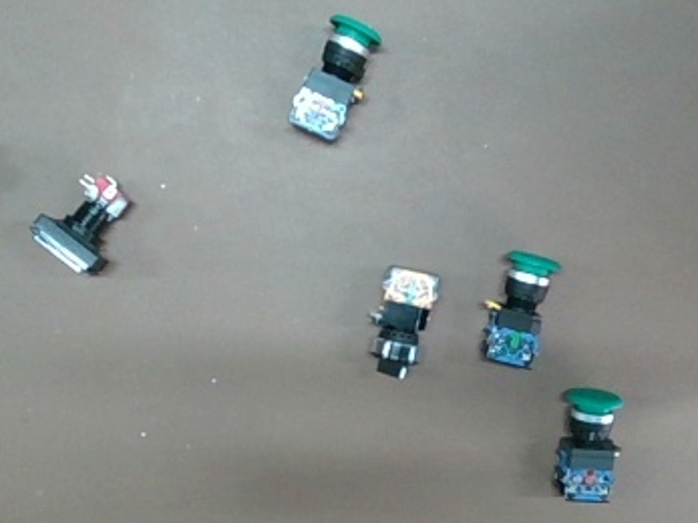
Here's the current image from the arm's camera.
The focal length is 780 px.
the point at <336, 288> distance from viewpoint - 56 centimetres
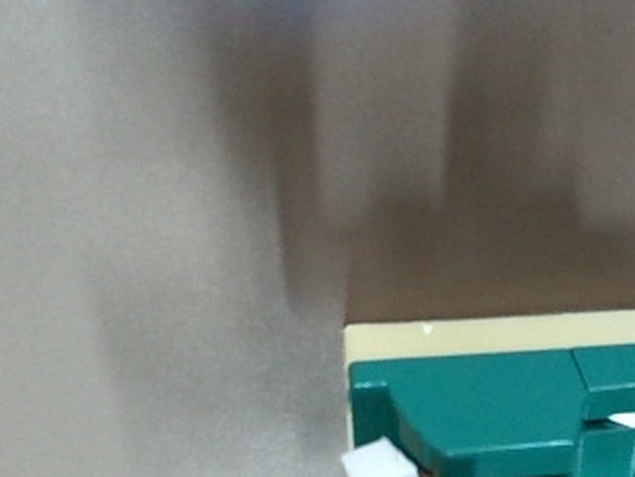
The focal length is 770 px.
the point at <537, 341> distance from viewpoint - 17 centimetres
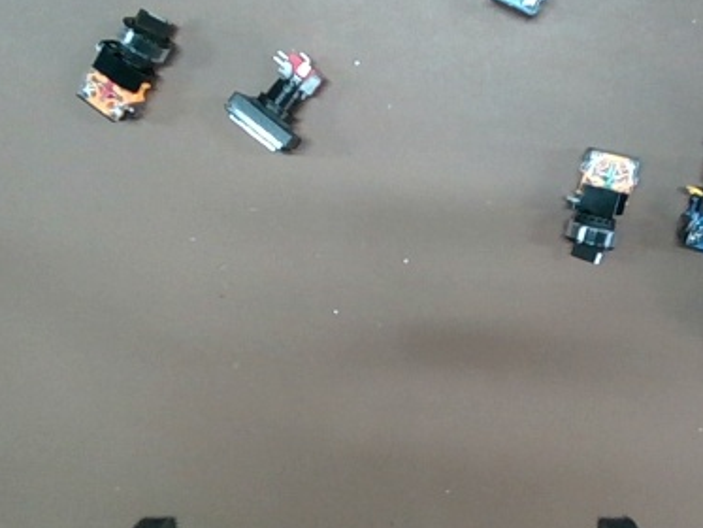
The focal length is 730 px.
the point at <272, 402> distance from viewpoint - 58 centimetres
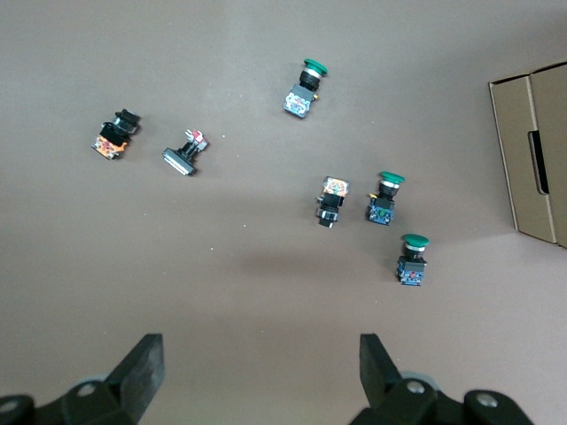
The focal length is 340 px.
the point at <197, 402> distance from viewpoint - 62 centimetres
